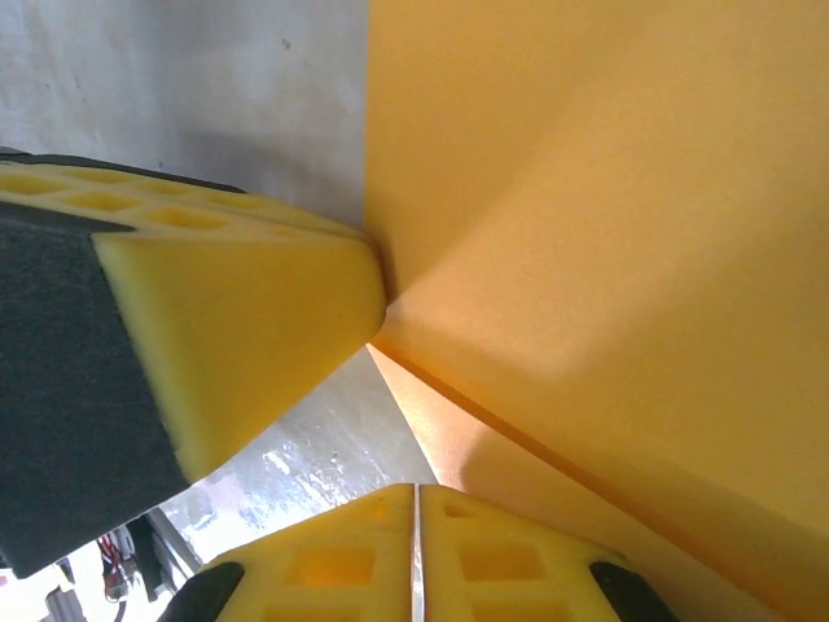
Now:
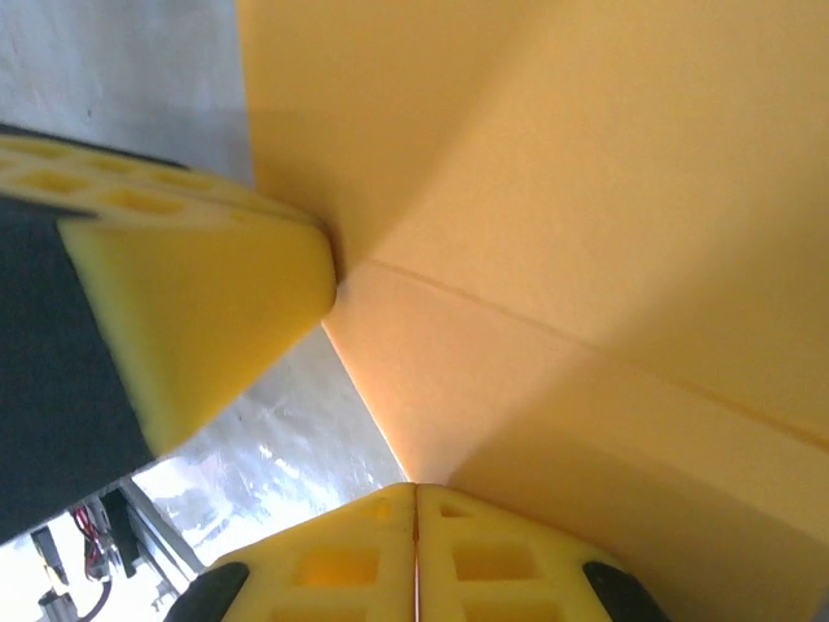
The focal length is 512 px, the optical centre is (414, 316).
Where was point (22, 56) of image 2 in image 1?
[85, 92]
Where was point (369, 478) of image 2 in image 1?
hidden
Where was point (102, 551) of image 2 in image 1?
[125, 576]
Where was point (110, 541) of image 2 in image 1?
[134, 566]
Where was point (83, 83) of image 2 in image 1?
[156, 133]
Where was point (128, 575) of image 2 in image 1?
[150, 600]
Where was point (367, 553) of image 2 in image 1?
on the gripper
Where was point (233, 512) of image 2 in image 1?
hidden
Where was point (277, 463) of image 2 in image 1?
hidden
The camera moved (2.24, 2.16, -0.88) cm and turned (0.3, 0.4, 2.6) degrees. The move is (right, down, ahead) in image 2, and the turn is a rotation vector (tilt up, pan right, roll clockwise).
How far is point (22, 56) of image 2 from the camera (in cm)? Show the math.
In image 1: (85, 92)
Lens distortion: small
With the camera's turn undone = (85, 92) rotated by (-0.3, -0.4, -2.6) degrees = (71, 109)
Disparity in y = 109 - 56 = 53 px
Pixels from centre = 109 - 316 = -207 px
Depth = (focal length × move down - pixels from centre × move ahead) / disparity = (512 × 2.16 - (-207) × (-0.88)) / 53 = (1105.92 - 182.16) / 53 = 923.76 / 53 = 17.4 cm
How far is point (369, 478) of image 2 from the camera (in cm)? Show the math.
In image 1: hidden, so can't triangulate
Depth ≈ 10.8 cm
